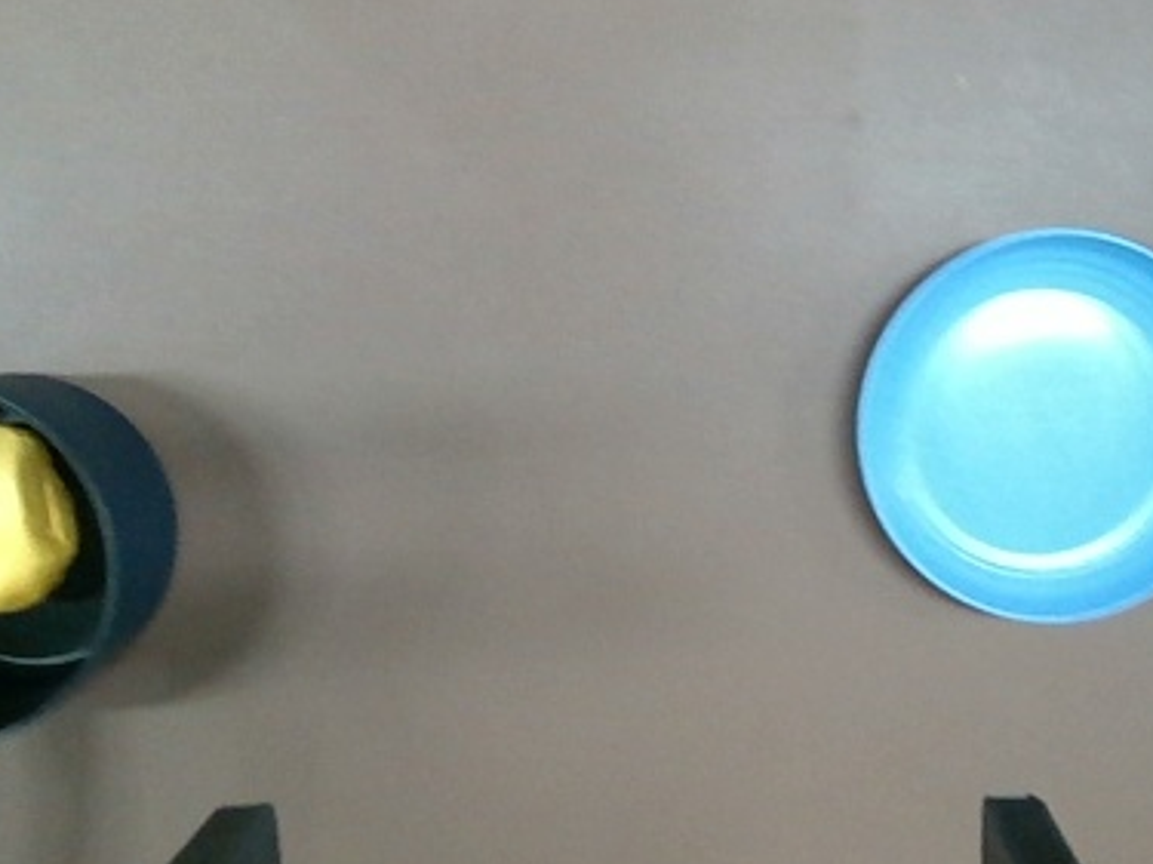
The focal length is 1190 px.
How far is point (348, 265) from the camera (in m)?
0.600
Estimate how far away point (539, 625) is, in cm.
61.7
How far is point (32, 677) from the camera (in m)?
0.602
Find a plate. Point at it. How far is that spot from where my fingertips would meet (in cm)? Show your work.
Where the fingertips would meet: pixel (633, 819), depth ~ 16.4 cm
Plate: pixel (1056, 425), depth ~ 60.2 cm
Forward = object depth - fingertip depth = 60.2 - 16.4 = 43.8 cm
Right of the fingertips ~ 18.5 cm
Down from the fingertips ~ -4.0 cm
Distance = sqrt(forward**2 + right**2 + down**2) = sqrt(43.8**2 + 18.5**2 + (-4.0)**2) = 47.7 cm
